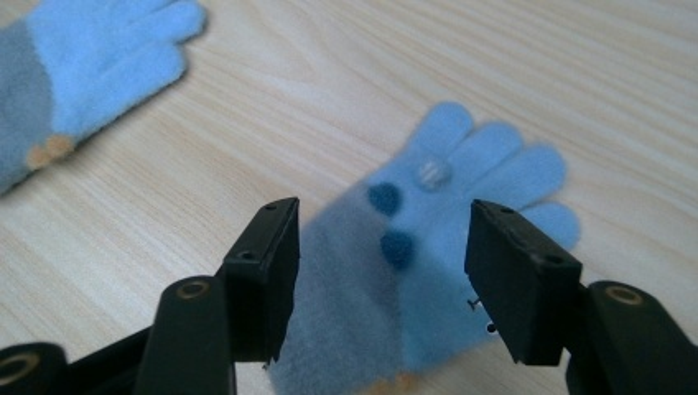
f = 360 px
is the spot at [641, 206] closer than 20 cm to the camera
yep
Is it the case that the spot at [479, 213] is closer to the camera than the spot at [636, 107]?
yep
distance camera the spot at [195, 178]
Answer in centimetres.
approximately 15.5 cm
